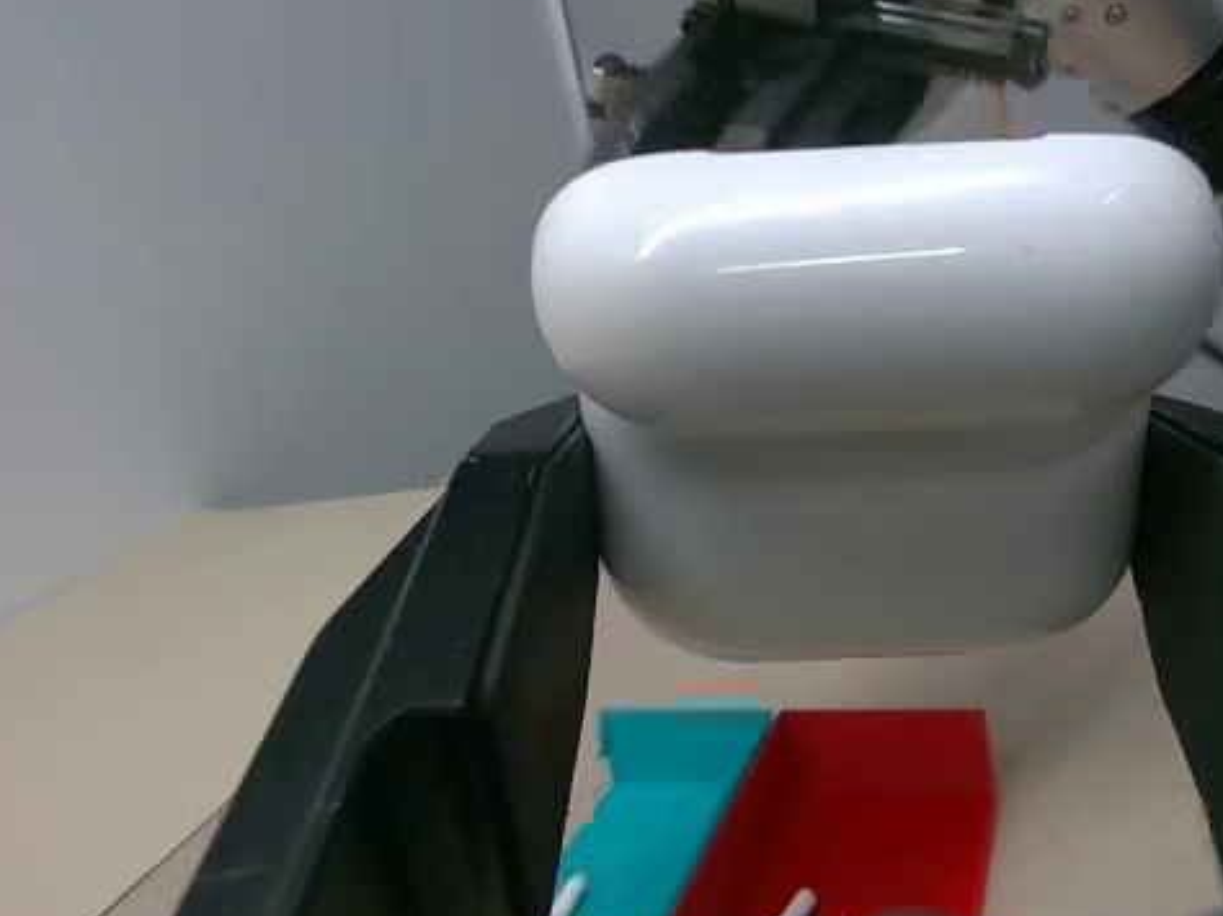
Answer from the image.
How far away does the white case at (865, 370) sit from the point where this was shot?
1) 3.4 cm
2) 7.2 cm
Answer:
2)
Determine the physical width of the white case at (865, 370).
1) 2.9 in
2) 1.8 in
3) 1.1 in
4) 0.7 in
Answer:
2)
